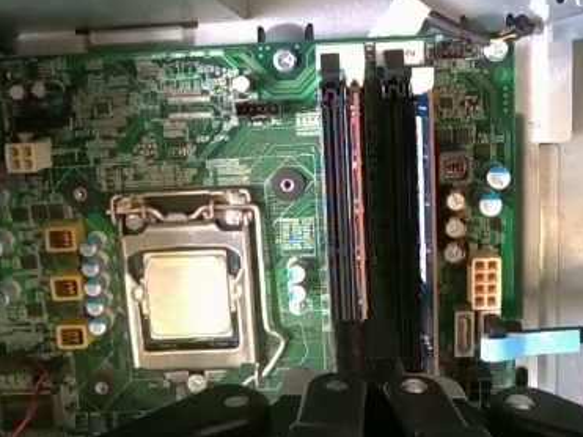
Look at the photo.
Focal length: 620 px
1. The spot at (x=132, y=297) and the spot at (x=425, y=126): which one is nearer to the camera? Tell me briefly.
The spot at (x=425, y=126) is the nearer one.
2. Given 40 cm, is the green motherboard near (x=206, y=121) nearer the camera than that? Return a boolean.
True
3. Give me the range from the camera to the spot at (x=316, y=106). Round it. Tell me briefly.
Close to 21 cm.
4. What's the camera's distance to the spot at (x=145, y=212)? Round it. Tell me briefly.
I'd estimate 22 cm.
5. How far off is the spot at (x=260, y=115) from whoever took this picture? Round it. Tell me briefly.
Depth: 21 cm.
6. What's the 3D distance the spot at (x=145, y=212) to the spot at (x=304, y=168)? Round it. Tell me briefly.
About 6 cm.
7. The spot at (x=231, y=211) — depth? Round it. Tell me briefly.
About 22 cm from the camera.
8. Guess how far the spot at (x=304, y=168) is from the lens. Round it. Tell me briefly.
22 cm.
